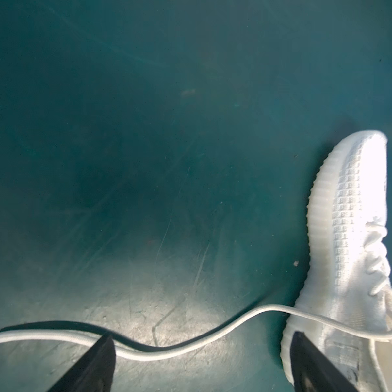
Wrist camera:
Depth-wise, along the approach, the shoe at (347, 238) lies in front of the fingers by 0.093 m.
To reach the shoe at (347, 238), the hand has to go right.
